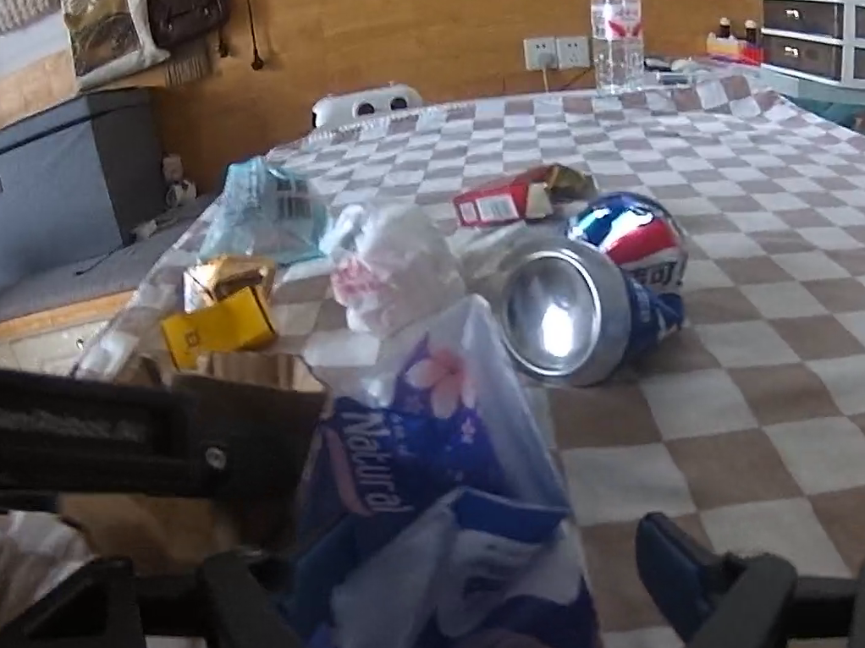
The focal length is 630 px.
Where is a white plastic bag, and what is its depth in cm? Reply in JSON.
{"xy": [394, 271], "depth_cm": 22.4}
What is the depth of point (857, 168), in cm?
52.8
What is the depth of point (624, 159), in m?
0.58
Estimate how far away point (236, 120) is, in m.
1.53
